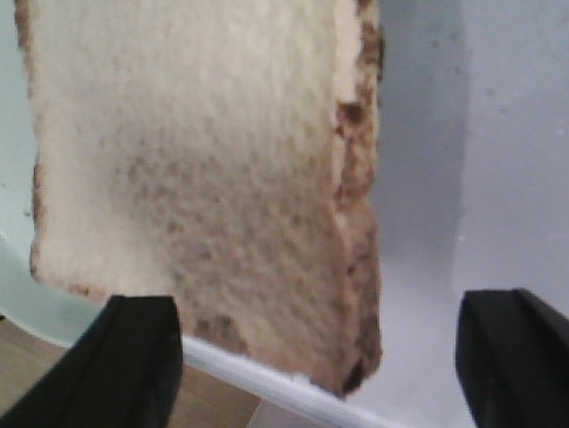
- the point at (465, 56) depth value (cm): 13
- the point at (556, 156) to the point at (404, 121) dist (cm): 4
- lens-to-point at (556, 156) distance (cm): 13
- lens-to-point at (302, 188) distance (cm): 12
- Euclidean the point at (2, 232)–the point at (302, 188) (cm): 17
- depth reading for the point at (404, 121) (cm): 15
